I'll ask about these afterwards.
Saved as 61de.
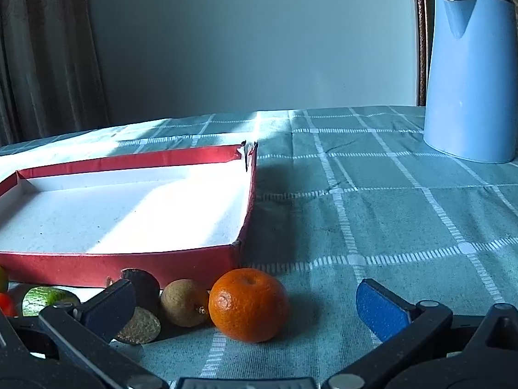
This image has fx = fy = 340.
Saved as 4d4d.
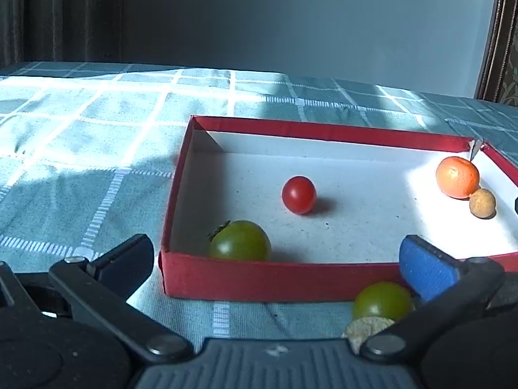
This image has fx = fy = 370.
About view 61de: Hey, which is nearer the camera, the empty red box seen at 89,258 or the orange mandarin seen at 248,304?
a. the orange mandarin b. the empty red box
a
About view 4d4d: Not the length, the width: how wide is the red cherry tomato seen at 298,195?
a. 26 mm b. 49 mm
a
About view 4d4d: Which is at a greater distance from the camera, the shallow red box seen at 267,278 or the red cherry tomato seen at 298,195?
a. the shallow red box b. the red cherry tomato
b
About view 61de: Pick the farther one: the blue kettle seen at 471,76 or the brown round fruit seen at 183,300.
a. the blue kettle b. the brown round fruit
a
